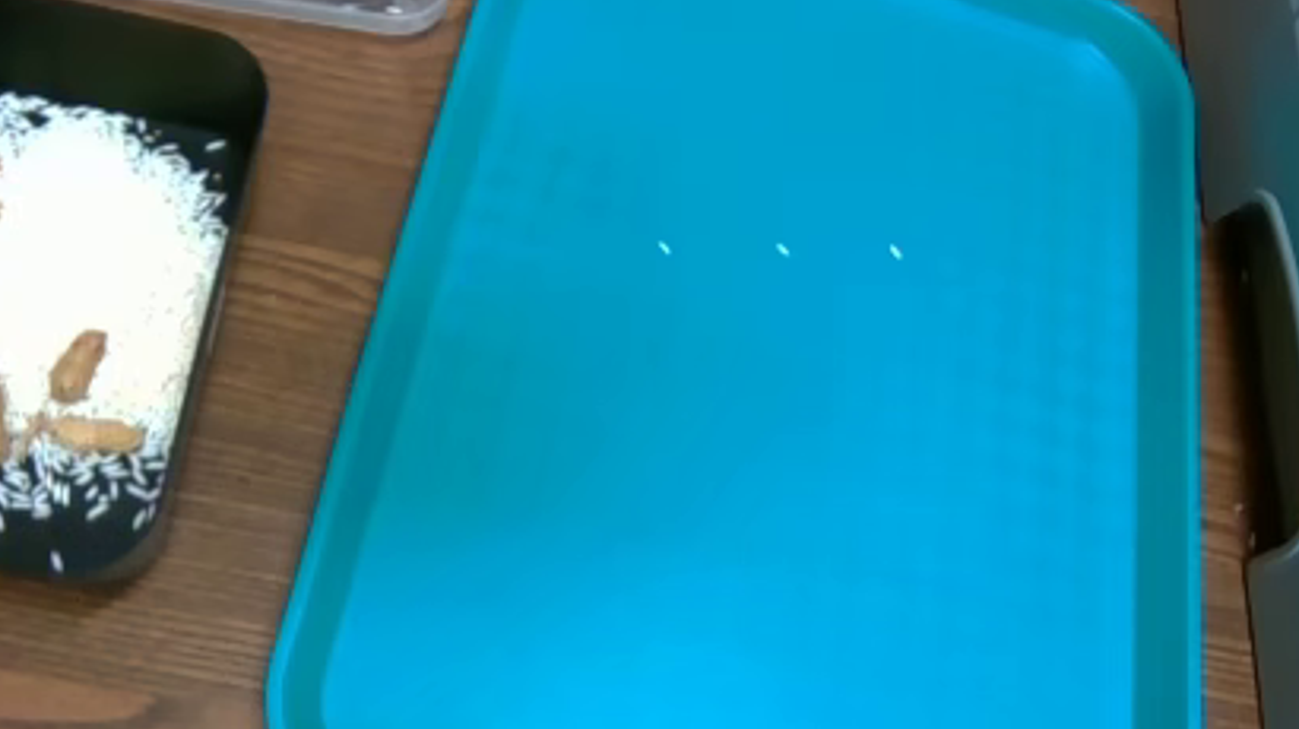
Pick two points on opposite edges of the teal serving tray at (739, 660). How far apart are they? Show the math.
Physical size ≈ 30.0 cm
Edges: (371, 338), (1195, 515)
Size in pixels = √((1195 − 371)² + (515 − 338)²) = 843 px
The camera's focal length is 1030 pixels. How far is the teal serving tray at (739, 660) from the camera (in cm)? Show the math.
Depth = focal length × physical size / size in pixels = 1030 × 30.0 / 843 = 36.7 cm
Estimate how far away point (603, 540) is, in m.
0.34
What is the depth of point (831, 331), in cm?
38.4
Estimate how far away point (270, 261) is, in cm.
35.5
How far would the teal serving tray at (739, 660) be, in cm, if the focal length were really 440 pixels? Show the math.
Depth = focal length × physical size / size in pixels = 440 × 30.0 / 843 = 15.7 cm
